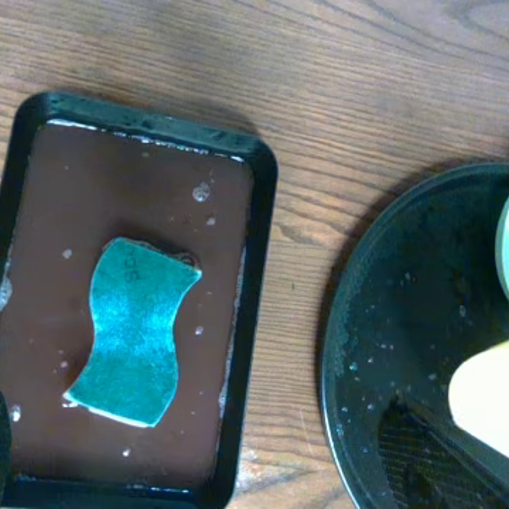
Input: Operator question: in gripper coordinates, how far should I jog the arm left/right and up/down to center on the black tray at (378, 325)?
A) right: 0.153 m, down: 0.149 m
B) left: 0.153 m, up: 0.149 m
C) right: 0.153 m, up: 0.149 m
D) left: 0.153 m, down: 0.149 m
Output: A
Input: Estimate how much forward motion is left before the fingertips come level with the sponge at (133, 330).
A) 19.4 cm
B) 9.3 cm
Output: A
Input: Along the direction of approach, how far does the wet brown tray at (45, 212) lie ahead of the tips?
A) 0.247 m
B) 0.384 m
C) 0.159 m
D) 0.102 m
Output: A
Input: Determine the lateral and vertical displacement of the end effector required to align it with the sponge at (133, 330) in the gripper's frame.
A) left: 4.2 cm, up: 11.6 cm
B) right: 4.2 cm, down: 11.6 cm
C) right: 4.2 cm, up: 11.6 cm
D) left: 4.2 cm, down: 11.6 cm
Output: D
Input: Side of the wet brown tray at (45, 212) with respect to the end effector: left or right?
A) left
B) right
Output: A
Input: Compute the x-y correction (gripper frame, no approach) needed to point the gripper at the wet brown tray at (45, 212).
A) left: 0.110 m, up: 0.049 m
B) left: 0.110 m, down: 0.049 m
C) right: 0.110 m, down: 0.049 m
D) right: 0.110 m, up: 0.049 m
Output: B
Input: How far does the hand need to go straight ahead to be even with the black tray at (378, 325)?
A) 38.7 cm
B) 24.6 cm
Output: B
